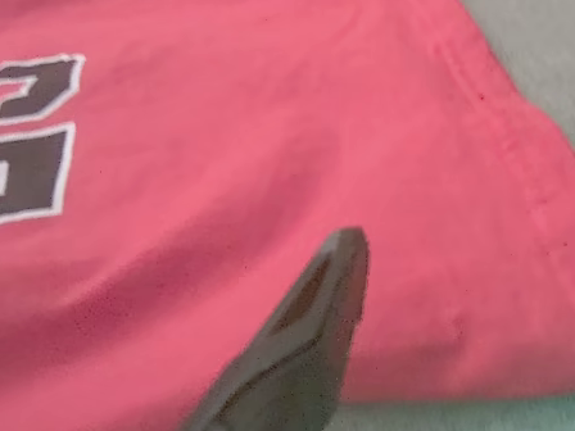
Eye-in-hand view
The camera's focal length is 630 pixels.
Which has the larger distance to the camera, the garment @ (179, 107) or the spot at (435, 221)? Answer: garment @ (179, 107)
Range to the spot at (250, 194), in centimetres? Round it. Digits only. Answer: 18
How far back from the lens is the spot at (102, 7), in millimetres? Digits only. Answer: 293
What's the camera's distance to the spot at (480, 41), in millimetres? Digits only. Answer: 207
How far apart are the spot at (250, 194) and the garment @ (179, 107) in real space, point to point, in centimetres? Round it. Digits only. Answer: 6
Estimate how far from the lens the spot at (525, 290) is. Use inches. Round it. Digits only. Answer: 5
